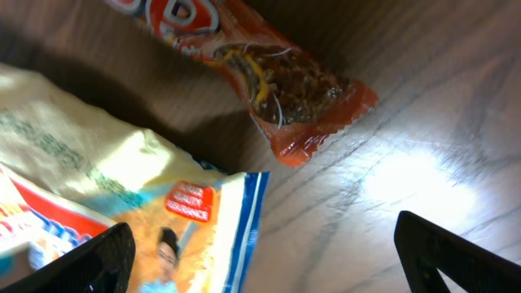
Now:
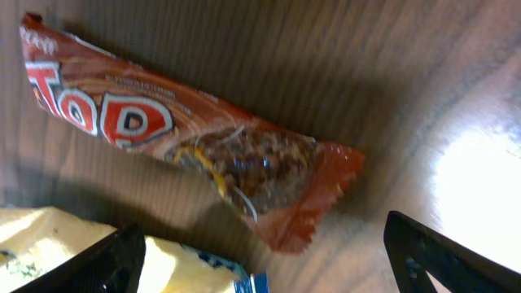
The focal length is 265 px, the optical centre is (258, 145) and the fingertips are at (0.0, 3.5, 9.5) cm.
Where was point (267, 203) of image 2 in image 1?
[294, 115]
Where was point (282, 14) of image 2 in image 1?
out of view
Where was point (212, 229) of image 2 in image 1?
[210, 138]
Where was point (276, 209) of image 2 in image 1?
[298, 123]
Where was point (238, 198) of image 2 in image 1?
[273, 105]
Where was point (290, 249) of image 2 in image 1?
[291, 159]
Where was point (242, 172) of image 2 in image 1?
[286, 85]
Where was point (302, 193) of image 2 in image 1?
[322, 116]
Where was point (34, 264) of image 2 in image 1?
[28, 120]
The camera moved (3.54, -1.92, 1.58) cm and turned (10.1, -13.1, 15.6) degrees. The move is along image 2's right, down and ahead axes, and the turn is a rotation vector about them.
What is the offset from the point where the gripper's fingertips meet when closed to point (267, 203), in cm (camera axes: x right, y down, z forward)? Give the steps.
Same point in image 1: (294, 115)
Lens distortion: small
Without the rotation = (294, 115) rotated by (-10.1, 13.1, -15.6) degrees = (354, 144)
Disparity in x = 354 - 267 = 87 px
Pixels from centre = 354 - 258 = 96 px
Depth = (focal length * move right - pixels from centre * move ahead) / disparity = (265 * 3.54 - 96 * 1.58) / 87 = (938.1 - 151.68) / 87 = 786.42 / 87 = 9.0 cm
Right of the camera = (x - centre x) * depth / focal length = (267 - 258) * 9.0 / 265 = 0.3 cm
Down from the camera = (y - centre y) * depth / focal length = (203 - 145) * 9.0 / 265 = 2.0 cm
From the fingertips = (right, down, depth) - fingertips = (0.3, 2.0, 9.0) - (0.0, 3.5, 9.5) = (0.3, -1.5, -0.5) cm
If I closed now, would that point be between the fingertips? maybe
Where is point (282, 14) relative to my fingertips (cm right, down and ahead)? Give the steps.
Same point in image 1: out of view, so can't triangulate
Depth by eye ~ 9.9 cm
Right of the camera = (x - centre x) * depth / focal length = (282 - 258) * 9.9 / 265 = 0.9 cm
Down from the camera = (y - centre y) * depth / focal length = (14 - 145) * 9.9 / 265 = -4.9 cm
From the fingertips = (right, down, depth) - fingertips = (0.9, -4.9, 9.9) - (0.0, 3.5, 9.5) = (0.9, -8.4, 0.4) cm
If I closed now, would that point be between the fingertips? no
